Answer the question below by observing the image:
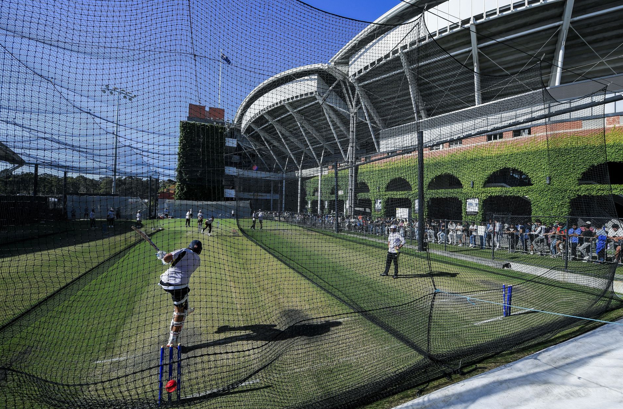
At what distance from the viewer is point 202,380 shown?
328 cm

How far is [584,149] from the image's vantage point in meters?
12.4

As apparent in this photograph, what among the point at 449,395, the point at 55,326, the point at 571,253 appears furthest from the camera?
the point at 571,253

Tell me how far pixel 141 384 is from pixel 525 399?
13.3 ft

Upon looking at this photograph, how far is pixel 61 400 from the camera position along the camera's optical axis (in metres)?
2.79

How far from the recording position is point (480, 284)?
7.24 meters

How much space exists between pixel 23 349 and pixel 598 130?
1863cm

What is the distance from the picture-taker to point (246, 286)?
711 cm

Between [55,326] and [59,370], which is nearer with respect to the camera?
[59,370]

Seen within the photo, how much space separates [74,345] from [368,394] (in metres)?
4.23

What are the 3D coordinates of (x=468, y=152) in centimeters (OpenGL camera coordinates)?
(778, 256, -1401)

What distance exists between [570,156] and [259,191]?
15130 millimetres

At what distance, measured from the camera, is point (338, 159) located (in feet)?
55.6

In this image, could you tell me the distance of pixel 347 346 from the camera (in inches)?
159

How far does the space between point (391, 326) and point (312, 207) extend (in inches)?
902

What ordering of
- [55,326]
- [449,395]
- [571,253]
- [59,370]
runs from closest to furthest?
[449,395] < [59,370] < [55,326] < [571,253]

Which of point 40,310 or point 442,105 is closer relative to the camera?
point 40,310

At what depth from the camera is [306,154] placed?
89.2ft

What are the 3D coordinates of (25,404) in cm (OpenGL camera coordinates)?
(-280, -195, -280)

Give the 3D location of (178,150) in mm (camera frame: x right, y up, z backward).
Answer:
(-2427, 982, -5195)

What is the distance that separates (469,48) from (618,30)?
24.8ft

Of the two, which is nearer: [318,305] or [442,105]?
[318,305]

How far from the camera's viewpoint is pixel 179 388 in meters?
2.86
